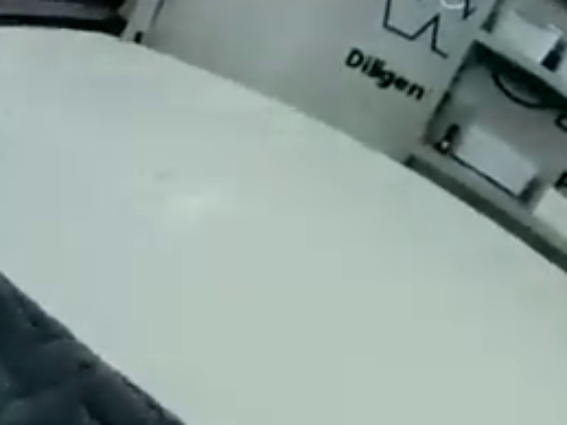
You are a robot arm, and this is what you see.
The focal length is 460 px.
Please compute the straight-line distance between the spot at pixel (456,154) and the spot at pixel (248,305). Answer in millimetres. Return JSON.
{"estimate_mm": 2059}
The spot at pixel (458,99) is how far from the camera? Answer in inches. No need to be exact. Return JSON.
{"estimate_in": 91}
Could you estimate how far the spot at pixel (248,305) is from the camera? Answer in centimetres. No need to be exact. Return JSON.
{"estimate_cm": 22}
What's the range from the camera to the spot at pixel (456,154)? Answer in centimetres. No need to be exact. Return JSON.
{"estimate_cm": 208}
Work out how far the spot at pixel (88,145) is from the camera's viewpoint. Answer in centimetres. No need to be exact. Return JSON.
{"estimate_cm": 34}
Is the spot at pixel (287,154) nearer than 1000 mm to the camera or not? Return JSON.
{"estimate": true}
